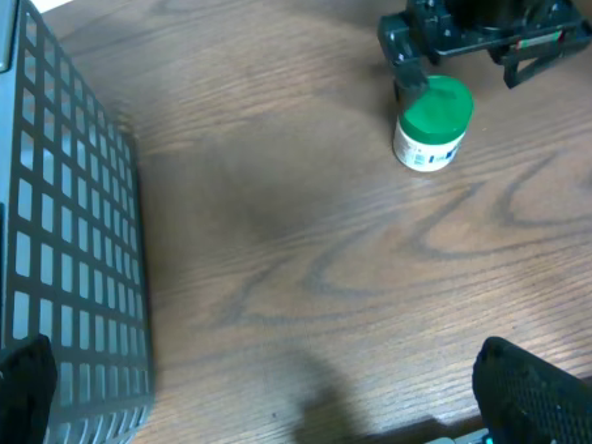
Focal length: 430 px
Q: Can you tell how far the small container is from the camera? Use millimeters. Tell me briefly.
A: Its depth is about 382 millimetres.
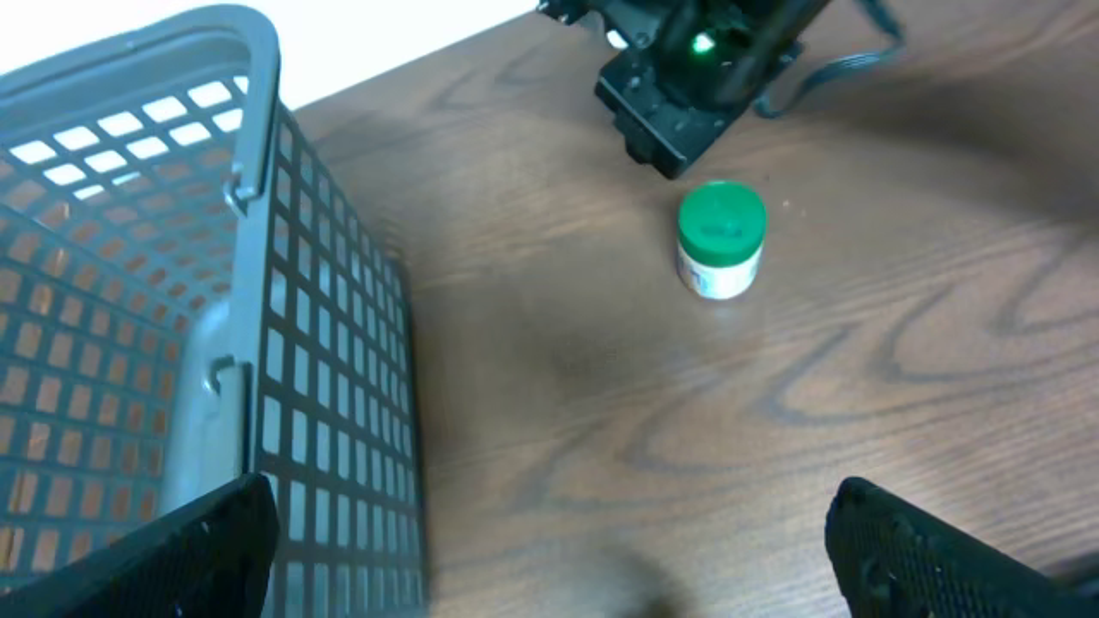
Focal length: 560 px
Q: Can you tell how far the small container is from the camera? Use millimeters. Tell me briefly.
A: Its depth is about 420 millimetres.
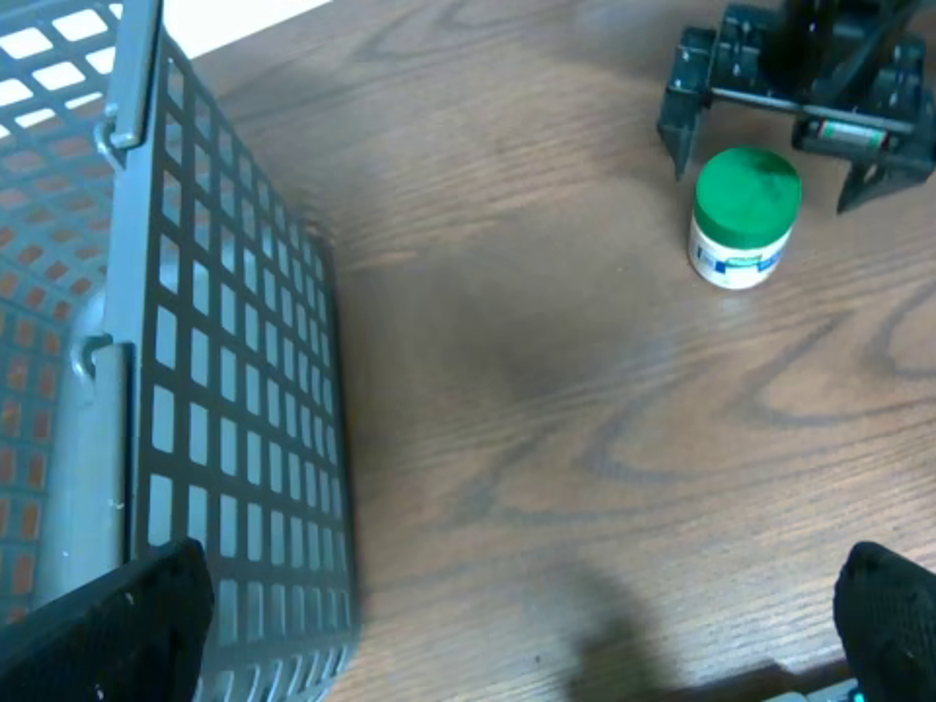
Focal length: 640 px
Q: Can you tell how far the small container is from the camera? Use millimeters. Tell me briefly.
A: Its depth is about 399 millimetres.
